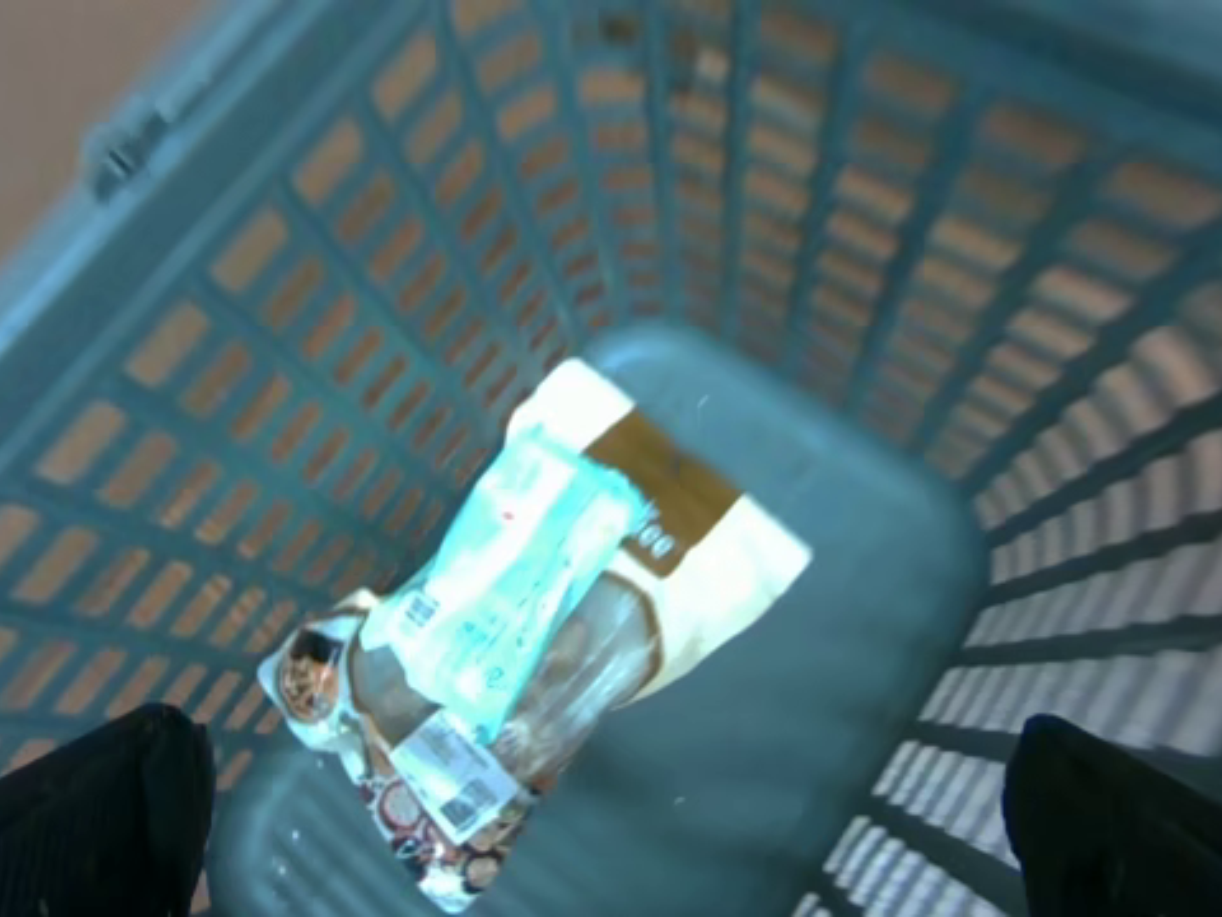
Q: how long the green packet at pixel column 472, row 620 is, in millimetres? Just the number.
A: 121
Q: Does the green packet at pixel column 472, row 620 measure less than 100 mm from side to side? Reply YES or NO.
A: YES
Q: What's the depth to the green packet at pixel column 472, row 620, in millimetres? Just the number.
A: 341
